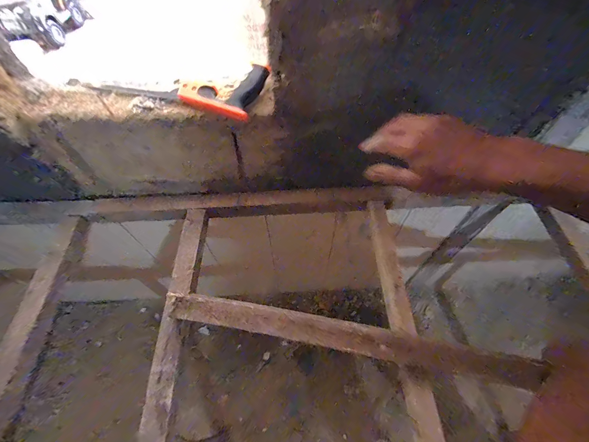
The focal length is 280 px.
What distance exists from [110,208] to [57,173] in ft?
0.408

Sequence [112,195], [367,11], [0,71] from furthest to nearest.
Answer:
[112,195] → [0,71] → [367,11]

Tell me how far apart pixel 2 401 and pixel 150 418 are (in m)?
0.262

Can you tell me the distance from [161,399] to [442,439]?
43.4cm

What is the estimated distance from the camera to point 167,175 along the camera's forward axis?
65.9 cm

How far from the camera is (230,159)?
2.093ft

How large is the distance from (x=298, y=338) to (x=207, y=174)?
0.426 metres

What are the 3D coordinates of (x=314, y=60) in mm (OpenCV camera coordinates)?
(33, -263, 460)

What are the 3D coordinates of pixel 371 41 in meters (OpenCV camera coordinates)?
(0.122, -0.282, 0.440)

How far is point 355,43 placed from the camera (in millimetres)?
443

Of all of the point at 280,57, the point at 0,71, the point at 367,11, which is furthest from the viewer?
the point at 0,71

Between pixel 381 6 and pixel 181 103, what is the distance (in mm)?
380

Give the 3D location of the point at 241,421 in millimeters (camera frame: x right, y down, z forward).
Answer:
(-85, 321, 450)

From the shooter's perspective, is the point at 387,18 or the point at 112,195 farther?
the point at 112,195

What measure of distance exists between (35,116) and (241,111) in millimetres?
396

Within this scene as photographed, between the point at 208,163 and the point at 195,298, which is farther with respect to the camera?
the point at 208,163

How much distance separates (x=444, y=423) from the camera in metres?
0.430

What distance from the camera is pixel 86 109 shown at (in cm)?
52.6

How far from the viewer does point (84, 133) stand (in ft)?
1.890

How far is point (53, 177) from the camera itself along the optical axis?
62.5cm

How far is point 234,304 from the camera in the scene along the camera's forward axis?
0.479m

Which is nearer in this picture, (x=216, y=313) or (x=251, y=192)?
(x=216, y=313)

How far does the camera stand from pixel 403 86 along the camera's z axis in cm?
48.7
